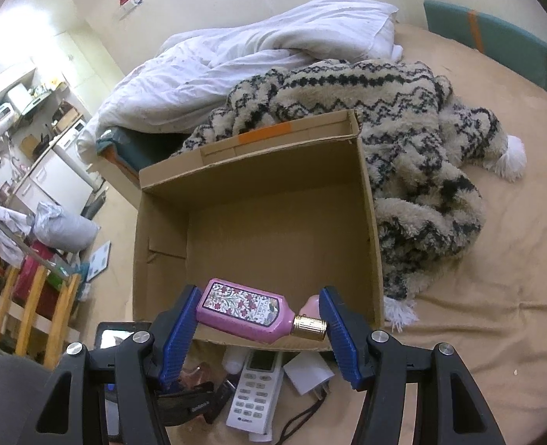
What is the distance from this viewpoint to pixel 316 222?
30.0 centimetres

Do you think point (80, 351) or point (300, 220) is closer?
point (80, 351)

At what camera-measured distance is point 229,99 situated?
0.456 m

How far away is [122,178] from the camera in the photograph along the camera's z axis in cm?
83.6

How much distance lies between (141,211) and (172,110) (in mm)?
319

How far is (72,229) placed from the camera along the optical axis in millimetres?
1396

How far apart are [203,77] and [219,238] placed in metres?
0.428

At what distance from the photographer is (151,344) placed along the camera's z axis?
0.068 meters

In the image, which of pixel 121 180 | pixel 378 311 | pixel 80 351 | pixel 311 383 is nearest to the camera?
pixel 80 351

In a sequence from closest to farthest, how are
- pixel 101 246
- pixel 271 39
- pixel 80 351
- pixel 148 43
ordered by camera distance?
1. pixel 80 351
2. pixel 271 39
3. pixel 148 43
4. pixel 101 246

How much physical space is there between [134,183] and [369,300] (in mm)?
650

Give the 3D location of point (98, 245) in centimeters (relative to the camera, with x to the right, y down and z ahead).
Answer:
(-135.1, 16.9, 148.9)

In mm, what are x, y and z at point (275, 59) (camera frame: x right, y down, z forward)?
(10, -435, 530)

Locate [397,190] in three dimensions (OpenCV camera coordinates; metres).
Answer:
(0.159, -0.042, 0.274)

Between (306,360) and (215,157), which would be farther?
(215,157)

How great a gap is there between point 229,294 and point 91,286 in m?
1.692

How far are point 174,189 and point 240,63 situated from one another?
421 millimetres

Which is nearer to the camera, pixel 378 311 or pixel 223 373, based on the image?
pixel 378 311

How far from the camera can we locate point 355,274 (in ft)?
0.871

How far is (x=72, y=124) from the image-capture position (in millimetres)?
1947

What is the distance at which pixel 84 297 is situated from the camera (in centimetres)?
117.3

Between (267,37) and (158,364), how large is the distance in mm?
736

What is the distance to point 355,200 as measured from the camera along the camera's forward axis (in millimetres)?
288
